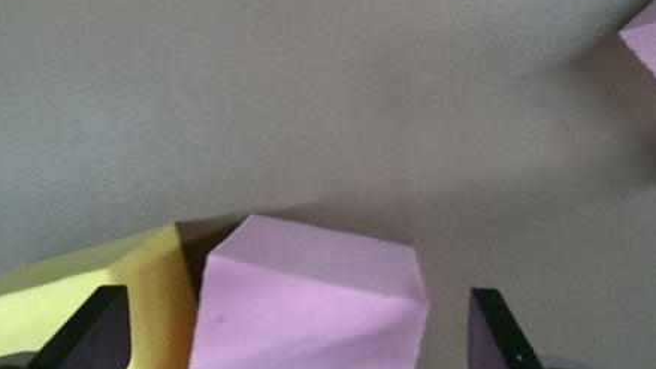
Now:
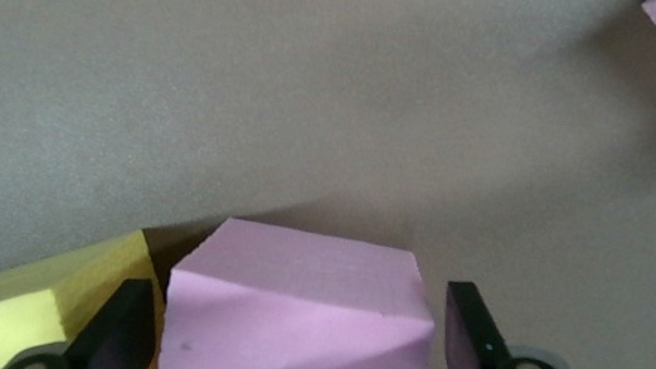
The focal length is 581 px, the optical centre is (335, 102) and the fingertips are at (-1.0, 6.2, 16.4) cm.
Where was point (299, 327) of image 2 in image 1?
[314, 305]
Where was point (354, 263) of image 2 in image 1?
[362, 255]
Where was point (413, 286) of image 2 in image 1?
[412, 274]
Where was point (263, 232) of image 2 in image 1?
[282, 227]
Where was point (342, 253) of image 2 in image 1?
[352, 246]
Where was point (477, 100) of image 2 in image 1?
[472, 114]
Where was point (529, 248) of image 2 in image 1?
[517, 246]
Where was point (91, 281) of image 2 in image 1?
[131, 267]
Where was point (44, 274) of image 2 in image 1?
[86, 260]
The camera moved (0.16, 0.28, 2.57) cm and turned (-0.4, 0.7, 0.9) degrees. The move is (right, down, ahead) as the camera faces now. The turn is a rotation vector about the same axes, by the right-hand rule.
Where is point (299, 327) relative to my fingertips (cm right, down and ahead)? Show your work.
Same point in image 1: (314, 305)
Lens distortion: small
With the camera's turn undone = (314, 305) rotated by (0.4, -0.7, -0.9) degrees = (310, 301)
Shift in y = 301 - 327 = -26 px
Pixels from centre = 301 - 102 = 199 px
Depth = (focal length * move down - pixels from centre * move ahead) / shift = (581 * 0.28 - 199 * 2.57) / (-26) = (162.68 - 511.43) / (-26) = -348.75 / (-26) = 13.4 cm
Right of the camera = (x - centre x) * depth / focal length = (299 - 335) * 13.4 / 581 = -0.8 cm
Down from the camera = (y - centre y) * depth / focal length = (327 - 102) * 13.4 / 581 = 5.2 cm
From the fingertips = (right, down, depth) - fingertips = (-0.8, 5.2, 13.4) - (-1.0, 6.2, 16.4) = (0.2, -1.0, -3.0) cm
Between the fingers? maybe
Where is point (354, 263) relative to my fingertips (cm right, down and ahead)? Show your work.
Same point in image 1: (362, 255)
Lens distortion: small
With the camera's turn undone = (362, 255) rotated by (0.4, -0.7, -0.9) degrees = (357, 250)
Shift in y = 250 - 263 = -13 px
Pixels from centre = 250 - 102 = 148 px
Depth = (focal length * move down - pixels from centre * move ahead) / shift = (581 * 0.28 - 148 * 2.57) / (-13) = (162.68 - 380.36) / (-13) = -217.68 / (-13) = 16.7 cm
Right of the camera = (x - centre x) * depth / focal length = (354 - 335) * 16.7 / 581 = 0.5 cm
Down from the camera = (y - centre y) * depth / focal length = (263 - 102) * 16.7 / 581 = 4.6 cm
From the fingertips = (right, down, depth) - fingertips = (0.5, 4.6, 16.7) - (-1.0, 6.2, 16.4) = (1.5, -1.6, 0.3) cm
Between the fingers? maybe
